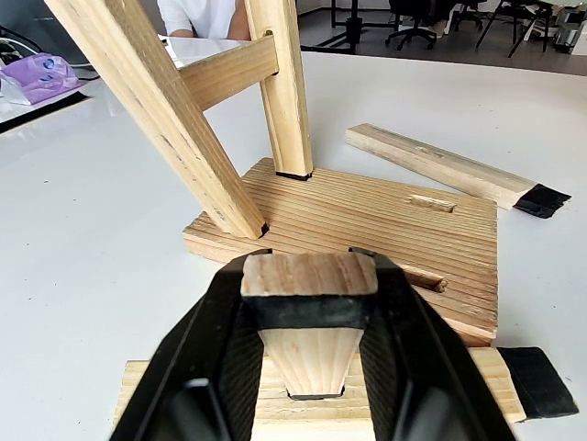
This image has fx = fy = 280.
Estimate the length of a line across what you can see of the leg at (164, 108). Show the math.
Actual size ≈ 3.1 cm
Endpoints: (141, 127), (188, 91)
Apparent size = √((188 - 141)² + (127 - 91)²) = 59 px
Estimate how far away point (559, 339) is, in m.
0.167
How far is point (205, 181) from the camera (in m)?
0.172
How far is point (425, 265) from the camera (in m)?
0.184
